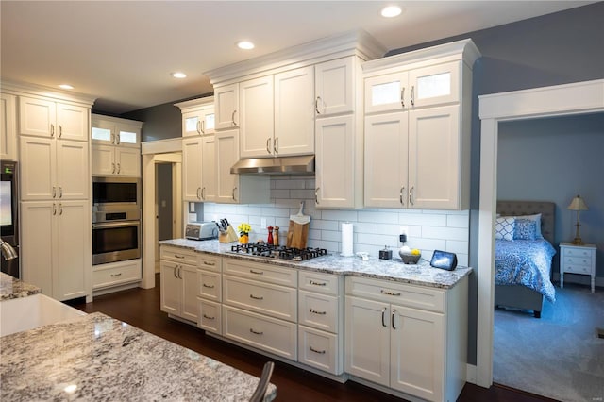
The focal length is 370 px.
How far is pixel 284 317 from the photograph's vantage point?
3.12 meters

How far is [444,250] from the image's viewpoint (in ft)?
9.79

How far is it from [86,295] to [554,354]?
17.6ft

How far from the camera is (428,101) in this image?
106 inches

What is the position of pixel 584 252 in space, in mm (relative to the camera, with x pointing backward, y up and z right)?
(-5527, -767, 4213)

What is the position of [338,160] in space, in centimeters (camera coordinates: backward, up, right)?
(-307, 33, 30)

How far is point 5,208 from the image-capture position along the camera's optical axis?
4.09 metres

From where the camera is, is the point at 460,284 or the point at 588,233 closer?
the point at 460,284

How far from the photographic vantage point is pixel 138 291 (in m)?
5.48

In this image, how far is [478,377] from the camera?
9.39 ft

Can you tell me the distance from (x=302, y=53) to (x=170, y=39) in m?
1.09

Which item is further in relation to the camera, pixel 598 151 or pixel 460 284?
pixel 598 151

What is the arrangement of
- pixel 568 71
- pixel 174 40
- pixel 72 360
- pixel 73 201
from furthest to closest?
1. pixel 73 201
2. pixel 174 40
3. pixel 568 71
4. pixel 72 360

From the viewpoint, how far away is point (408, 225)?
3146mm

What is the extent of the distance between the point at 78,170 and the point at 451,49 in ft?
14.9

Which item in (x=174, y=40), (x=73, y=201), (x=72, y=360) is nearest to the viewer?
(x=72, y=360)

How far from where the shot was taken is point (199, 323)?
379cm

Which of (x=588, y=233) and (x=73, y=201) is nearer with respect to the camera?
(x=73, y=201)

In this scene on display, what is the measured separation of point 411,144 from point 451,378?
5.47 ft

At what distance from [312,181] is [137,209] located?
308 centimetres

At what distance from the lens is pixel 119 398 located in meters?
1.05

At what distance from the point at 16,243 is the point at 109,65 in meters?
2.30

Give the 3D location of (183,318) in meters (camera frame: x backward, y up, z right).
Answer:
(-4.05, -1.28, -1.29)
